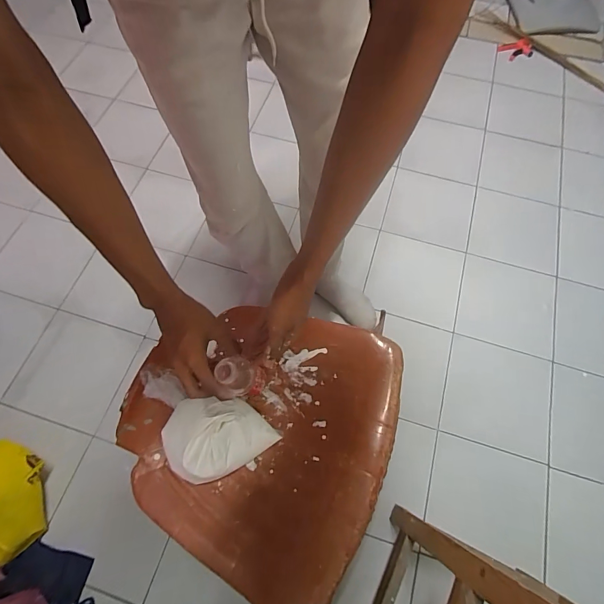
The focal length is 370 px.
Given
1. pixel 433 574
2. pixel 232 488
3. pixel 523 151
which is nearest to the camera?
pixel 232 488

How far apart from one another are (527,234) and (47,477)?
1.601 m

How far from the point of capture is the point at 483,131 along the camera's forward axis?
1405 millimetres

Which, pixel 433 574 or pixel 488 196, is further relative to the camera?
pixel 488 196

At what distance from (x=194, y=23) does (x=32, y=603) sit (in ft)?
3.494

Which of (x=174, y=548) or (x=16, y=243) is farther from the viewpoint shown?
(x=16, y=243)

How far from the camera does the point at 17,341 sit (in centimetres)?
109.6

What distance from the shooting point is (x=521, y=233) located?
1276mm

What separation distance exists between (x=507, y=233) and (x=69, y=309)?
1.443 m

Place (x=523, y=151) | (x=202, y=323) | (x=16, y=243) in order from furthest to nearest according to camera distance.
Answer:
(x=523, y=151) > (x=16, y=243) > (x=202, y=323)

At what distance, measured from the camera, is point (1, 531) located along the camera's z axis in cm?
81.9

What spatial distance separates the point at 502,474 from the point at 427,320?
47.4 cm

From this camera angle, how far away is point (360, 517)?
21.71 inches

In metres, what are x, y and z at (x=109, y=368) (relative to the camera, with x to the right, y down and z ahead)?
(-0.529, 0.184, 1.015)

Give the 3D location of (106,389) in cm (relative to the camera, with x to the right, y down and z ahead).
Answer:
(-52.8, 23.6, 99.5)

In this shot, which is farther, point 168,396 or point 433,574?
point 433,574

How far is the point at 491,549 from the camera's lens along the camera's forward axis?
0.966 metres

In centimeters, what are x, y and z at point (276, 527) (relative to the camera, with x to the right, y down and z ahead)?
(-3.8, 34.2, 56.0)

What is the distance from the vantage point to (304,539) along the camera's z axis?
0.543 metres

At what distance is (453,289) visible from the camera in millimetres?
1176

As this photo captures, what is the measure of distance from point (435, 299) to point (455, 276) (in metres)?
0.102

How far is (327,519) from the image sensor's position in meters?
0.555

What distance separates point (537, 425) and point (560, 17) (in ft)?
5.860
